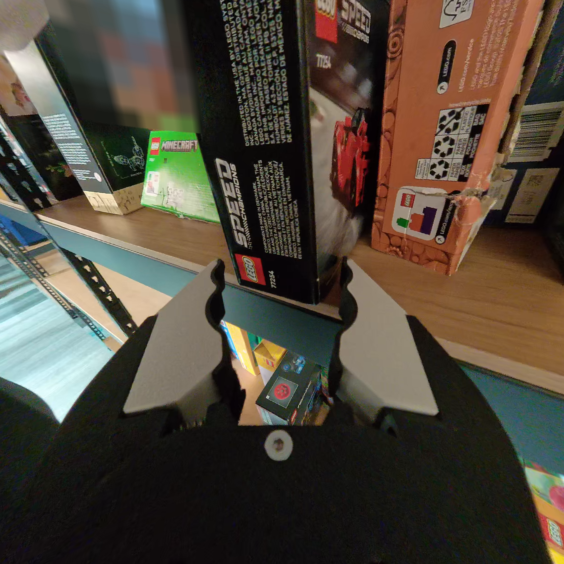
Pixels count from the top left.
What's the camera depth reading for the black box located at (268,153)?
9.4cm.
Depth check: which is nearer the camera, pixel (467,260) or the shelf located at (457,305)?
The shelf located at (457,305).
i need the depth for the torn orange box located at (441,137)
11.6cm.
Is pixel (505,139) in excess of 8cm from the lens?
Yes.
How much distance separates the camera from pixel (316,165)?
9.4cm.
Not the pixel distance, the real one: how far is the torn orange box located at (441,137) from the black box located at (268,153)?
8.9cm.
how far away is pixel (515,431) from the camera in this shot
11.3cm.
